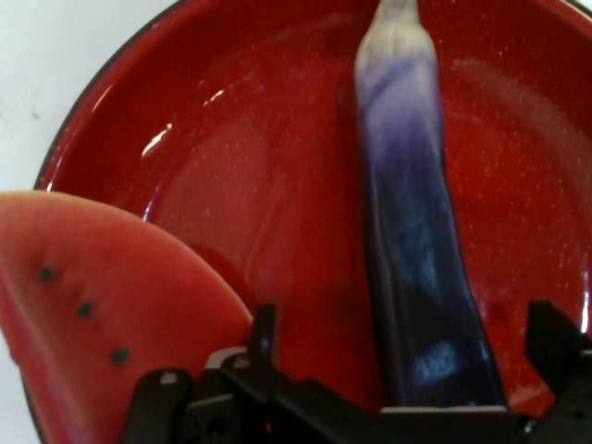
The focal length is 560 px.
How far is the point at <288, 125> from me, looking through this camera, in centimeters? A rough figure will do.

24 centimeters

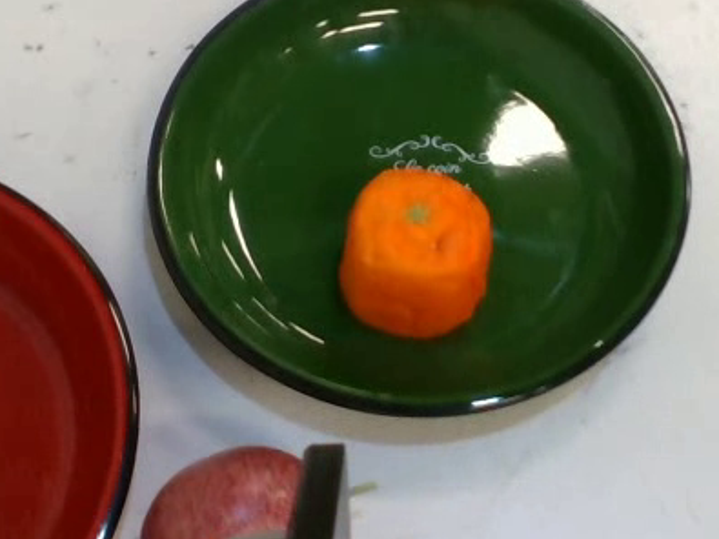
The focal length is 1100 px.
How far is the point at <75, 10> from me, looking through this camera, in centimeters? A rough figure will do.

53 centimeters

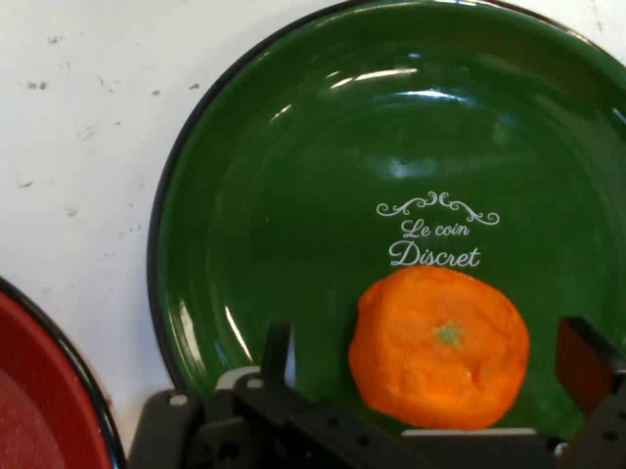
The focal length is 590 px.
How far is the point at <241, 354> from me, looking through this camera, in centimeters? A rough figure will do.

24 centimeters

